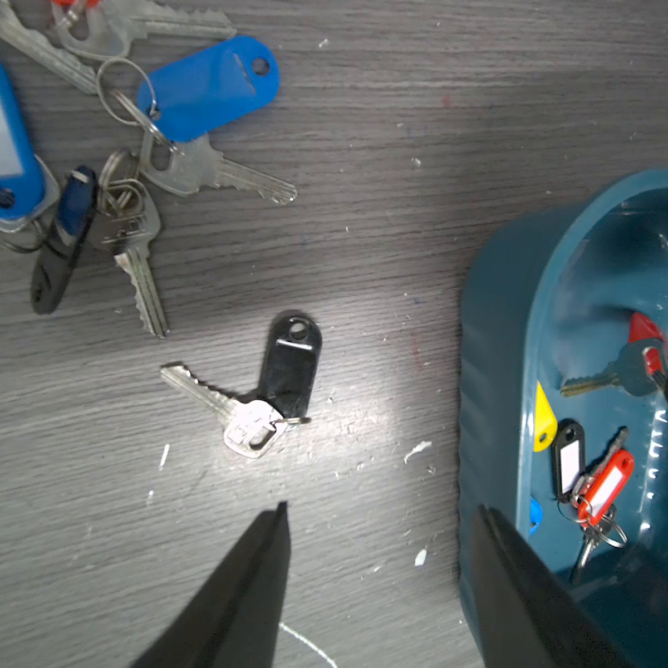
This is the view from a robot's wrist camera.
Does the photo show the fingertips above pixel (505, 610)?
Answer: yes
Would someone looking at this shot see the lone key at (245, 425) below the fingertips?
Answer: no
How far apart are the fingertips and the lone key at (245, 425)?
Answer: roughly 81 mm
